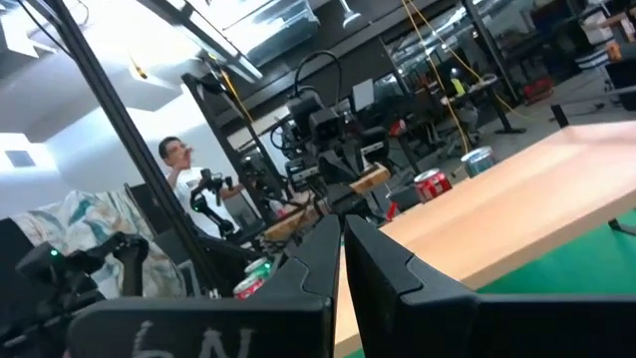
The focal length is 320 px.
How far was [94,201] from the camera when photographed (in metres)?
1.70

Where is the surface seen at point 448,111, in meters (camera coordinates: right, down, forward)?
(0.755, -0.395, 1.884)

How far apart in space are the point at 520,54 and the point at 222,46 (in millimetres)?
1898

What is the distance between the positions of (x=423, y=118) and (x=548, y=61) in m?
0.94

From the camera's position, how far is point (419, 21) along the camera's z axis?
2.16 metres

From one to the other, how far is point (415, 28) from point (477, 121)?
0.75 m

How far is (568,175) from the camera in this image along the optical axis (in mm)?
246

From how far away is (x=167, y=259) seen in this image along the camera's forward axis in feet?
6.15

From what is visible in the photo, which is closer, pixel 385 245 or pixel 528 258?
pixel 385 245

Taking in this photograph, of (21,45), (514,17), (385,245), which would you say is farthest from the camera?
(514,17)

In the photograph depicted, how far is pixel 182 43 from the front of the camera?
1918 millimetres

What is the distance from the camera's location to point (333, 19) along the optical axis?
2.17m

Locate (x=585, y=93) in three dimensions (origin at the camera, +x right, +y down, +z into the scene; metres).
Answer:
(1.395, -0.447, 1.688)

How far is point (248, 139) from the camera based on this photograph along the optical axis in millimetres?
2012

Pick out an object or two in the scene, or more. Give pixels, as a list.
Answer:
- person (178, 163)

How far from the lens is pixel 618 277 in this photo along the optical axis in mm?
313

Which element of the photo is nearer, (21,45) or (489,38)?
(21,45)

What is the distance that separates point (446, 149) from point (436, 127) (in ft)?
0.48
